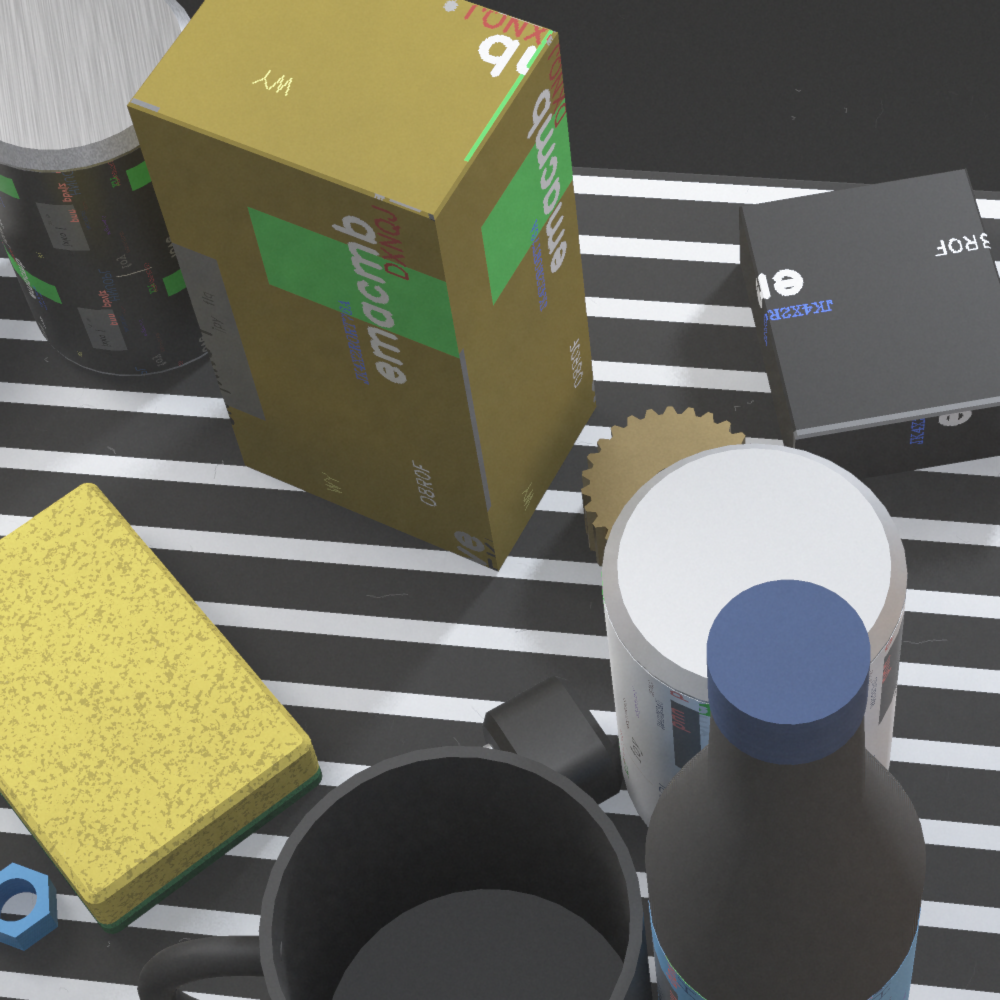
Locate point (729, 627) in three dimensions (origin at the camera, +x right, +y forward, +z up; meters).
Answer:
(0.042, 0.468, -0.024)

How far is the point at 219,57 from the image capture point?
63.3cm

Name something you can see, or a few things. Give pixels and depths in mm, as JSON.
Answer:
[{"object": "box", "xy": [878, 322], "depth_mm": 744}, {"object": "sponge", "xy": [129, 715], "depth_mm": 704}]

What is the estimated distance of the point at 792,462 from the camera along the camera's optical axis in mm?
627

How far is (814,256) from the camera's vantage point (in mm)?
758

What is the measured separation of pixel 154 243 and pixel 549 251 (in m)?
0.128

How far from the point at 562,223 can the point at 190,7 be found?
1.234 m

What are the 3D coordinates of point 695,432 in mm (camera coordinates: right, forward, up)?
(57, 738, 20)

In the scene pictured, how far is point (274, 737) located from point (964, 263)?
0.248 meters

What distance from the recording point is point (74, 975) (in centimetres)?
69.2

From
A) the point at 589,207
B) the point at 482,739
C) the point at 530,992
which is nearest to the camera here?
the point at 530,992

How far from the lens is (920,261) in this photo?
2.474 ft

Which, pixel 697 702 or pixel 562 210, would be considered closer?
pixel 697 702

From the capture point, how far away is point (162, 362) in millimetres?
784

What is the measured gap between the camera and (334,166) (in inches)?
24.06

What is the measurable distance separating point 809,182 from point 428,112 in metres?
0.225

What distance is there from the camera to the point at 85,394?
0.792m

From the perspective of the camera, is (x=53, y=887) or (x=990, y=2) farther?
(x=990, y=2)
